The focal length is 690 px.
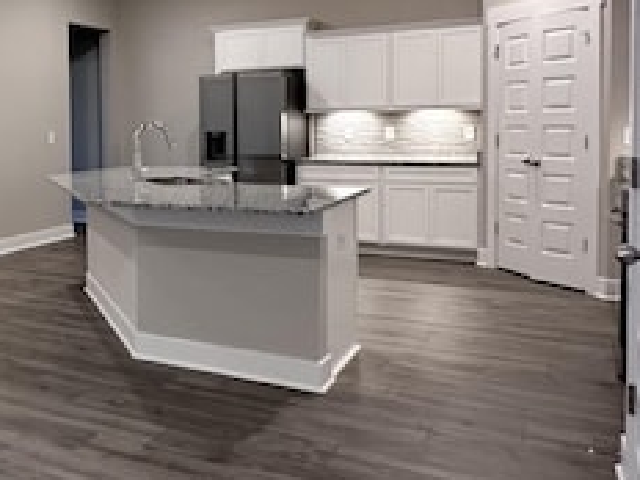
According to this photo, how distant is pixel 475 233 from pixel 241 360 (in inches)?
135

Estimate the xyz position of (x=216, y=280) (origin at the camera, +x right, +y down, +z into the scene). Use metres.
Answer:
(-0.53, 0.19, 3.42)

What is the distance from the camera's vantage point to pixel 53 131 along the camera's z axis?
22.3ft

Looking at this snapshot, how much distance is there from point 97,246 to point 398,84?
3229 millimetres

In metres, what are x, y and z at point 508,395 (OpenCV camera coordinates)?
(0.76, 0.66, 3.53)

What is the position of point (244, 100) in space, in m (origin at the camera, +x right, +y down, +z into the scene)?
(-0.77, -1.36, 6.67)

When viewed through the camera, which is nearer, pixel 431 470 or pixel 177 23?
pixel 431 470

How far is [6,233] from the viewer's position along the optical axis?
20.5 ft

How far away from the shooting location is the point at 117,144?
782 centimetres

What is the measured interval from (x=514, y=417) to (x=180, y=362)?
148 cm

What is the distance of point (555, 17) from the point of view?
543 cm

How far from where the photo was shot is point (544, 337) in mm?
4464

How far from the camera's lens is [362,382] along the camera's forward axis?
3532 millimetres

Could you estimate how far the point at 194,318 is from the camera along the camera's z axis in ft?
11.5

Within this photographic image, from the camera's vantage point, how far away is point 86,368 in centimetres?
341

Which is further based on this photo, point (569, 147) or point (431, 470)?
point (569, 147)

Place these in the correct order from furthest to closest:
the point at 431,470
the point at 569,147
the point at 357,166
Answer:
1. the point at 357,166
2. the point at 569,147
3. the point at 431,470

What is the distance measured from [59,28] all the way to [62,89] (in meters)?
0.66

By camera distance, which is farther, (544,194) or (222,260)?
(544,194)

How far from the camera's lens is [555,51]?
5482 mm

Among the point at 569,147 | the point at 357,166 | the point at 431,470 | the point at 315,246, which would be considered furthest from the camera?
the point at 357,166

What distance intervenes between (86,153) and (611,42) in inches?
215

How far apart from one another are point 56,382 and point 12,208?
12.0 ft
